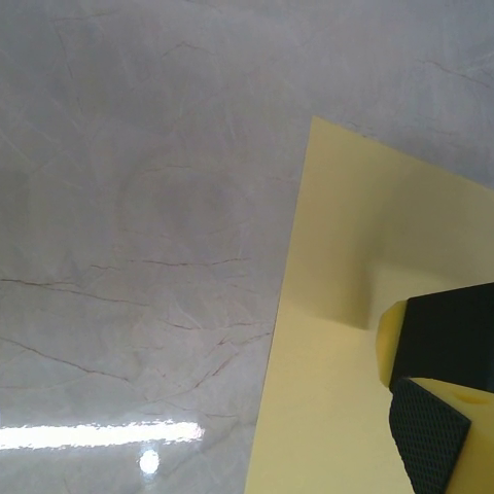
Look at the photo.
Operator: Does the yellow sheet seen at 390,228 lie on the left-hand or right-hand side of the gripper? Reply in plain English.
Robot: Looks like right.
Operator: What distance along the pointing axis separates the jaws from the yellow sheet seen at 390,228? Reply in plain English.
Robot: Something like 11.2 centimetres.
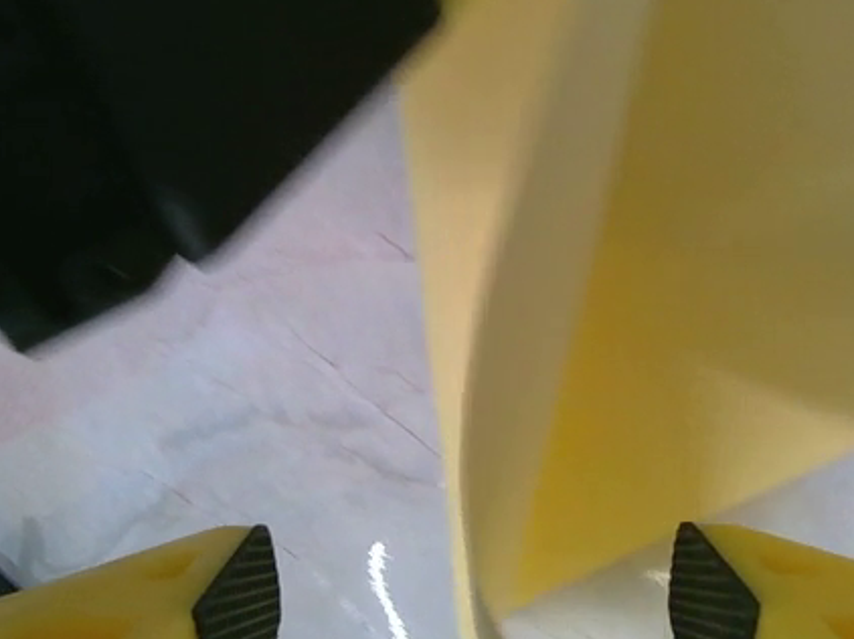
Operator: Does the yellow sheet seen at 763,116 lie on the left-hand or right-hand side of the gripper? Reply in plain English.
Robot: Looks like right.
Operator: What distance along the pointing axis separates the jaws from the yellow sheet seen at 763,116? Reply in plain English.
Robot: Something like 3.0 centimetres.
